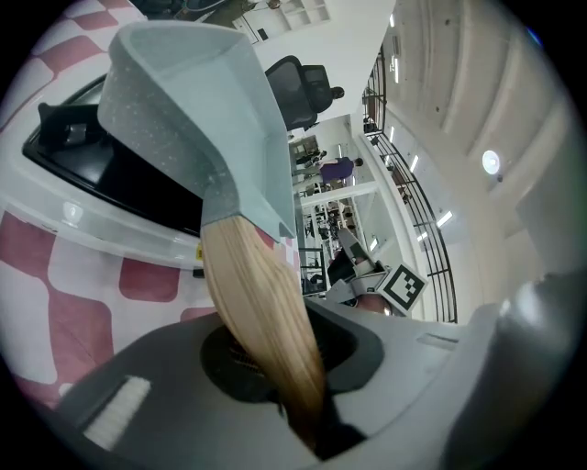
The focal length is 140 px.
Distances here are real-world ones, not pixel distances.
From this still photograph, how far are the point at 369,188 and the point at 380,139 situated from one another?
3127mm

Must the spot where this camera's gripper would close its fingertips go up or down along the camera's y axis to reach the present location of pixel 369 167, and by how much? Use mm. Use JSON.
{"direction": "up", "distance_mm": 2176}

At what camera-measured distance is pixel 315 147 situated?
5960mm

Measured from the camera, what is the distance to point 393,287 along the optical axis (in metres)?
0.177

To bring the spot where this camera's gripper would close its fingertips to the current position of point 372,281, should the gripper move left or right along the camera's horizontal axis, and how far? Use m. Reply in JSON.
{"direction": "right", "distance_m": 0.122}

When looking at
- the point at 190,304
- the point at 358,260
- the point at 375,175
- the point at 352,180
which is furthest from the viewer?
the point at 352,180

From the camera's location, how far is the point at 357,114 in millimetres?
3524

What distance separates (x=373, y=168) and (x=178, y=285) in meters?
5.057

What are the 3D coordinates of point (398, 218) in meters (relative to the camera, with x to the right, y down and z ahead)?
(2.806, -0.381, 3.063)

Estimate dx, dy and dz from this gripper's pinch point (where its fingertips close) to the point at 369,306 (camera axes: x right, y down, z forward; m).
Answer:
(0.128, 0.073, 0.096)

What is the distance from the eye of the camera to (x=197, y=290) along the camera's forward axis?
0.158 meters

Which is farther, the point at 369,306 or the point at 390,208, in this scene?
the point at 390,208

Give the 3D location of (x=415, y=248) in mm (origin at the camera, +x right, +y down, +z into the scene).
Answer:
(2934, 348, 2614)

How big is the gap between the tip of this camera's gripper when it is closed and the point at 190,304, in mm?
144

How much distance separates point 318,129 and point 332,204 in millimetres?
3635

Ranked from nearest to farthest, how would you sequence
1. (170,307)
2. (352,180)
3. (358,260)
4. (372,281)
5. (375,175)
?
1. (170,307)
2. (372,281)
3. (358,260)
4. (375,175)
5. (352,180)

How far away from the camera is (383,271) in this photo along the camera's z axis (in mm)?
195

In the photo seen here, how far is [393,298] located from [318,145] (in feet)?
23.762

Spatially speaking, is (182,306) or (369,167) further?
(369,167)

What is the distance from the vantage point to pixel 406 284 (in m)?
0.171

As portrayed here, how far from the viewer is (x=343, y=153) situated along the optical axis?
594.5cm

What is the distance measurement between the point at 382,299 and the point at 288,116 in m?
1.172

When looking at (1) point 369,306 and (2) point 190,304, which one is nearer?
(2) point 190,304

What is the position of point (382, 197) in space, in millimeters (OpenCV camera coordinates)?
(2585, -1013, 3443)

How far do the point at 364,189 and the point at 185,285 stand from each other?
4465 millimetres

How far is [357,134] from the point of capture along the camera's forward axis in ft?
14.076

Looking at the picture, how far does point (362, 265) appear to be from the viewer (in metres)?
0.227
